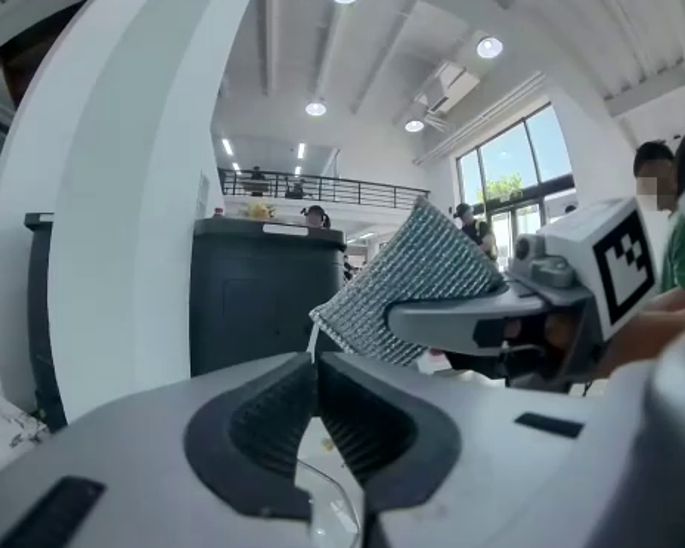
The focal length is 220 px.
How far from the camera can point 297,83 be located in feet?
14.442

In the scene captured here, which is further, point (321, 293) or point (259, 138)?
point (259, 138)

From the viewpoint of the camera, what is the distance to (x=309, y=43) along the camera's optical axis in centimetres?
322.8

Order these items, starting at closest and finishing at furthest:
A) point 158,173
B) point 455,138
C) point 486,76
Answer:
point 158,173, point 486,76, point 455,138

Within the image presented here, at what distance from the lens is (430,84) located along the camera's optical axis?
392.2 cm

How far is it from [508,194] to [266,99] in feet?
21.477

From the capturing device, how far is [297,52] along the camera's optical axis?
11.307 feet

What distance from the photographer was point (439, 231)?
158mm

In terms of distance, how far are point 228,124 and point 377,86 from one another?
415.2cm

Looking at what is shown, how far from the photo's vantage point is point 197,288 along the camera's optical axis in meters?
0.559

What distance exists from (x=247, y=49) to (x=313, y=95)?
2.111 m

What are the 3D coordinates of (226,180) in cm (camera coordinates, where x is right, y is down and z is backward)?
(-326.3, -258.9, -534.1)

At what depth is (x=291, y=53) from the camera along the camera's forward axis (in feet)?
11.376

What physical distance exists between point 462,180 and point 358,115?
11.495 feet

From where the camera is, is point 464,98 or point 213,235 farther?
point 464,98

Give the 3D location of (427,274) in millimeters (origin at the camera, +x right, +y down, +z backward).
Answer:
(62, 1, -160)

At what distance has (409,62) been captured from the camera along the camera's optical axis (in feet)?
11.923

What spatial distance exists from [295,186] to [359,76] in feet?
11.050

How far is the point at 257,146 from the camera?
5.236 meters

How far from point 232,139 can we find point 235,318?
21.040ft

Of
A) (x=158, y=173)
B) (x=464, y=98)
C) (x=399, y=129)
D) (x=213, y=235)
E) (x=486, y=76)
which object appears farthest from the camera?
(x=399, y=129)

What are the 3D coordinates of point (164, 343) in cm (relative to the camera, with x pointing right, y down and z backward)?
(-35.9, 15.8, -37.1)

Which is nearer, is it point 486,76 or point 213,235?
point 213,235
